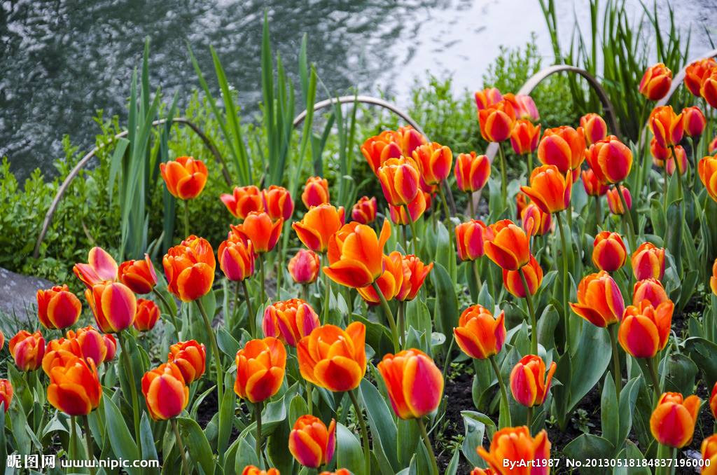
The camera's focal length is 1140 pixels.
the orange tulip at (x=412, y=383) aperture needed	5 centimetres
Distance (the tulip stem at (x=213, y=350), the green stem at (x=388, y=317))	28 centimetres
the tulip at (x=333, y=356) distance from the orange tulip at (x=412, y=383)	7 centimetres
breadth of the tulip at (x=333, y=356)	6 centimetres
